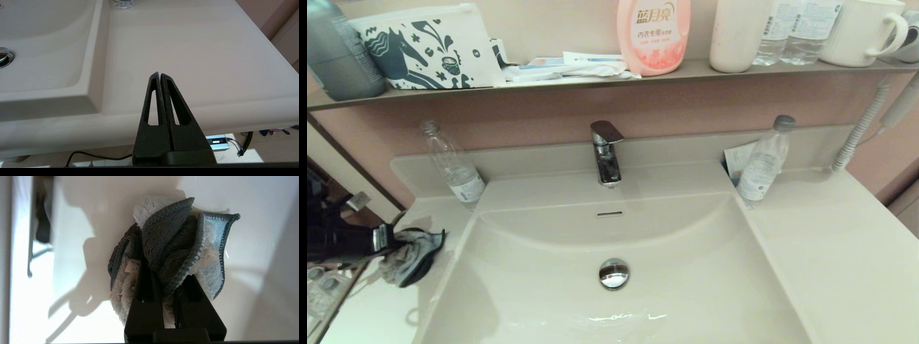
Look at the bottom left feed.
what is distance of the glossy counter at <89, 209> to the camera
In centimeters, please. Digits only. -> 14
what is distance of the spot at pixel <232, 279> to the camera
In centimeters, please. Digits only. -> 19
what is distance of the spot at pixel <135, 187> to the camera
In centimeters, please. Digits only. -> 15
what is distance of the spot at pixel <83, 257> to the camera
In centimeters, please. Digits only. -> 15
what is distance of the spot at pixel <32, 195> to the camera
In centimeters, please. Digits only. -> 13
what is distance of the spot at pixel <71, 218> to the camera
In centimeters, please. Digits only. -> 14
